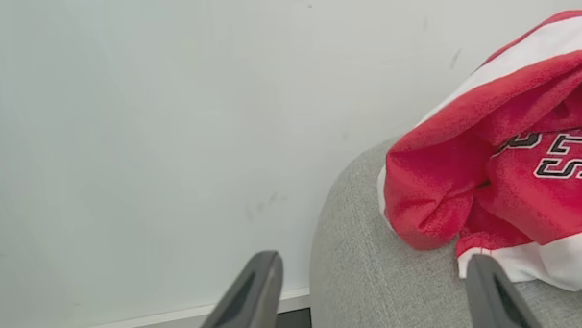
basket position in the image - no basket in view
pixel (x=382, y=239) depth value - 0.269 m
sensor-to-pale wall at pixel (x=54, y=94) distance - 0.485 m
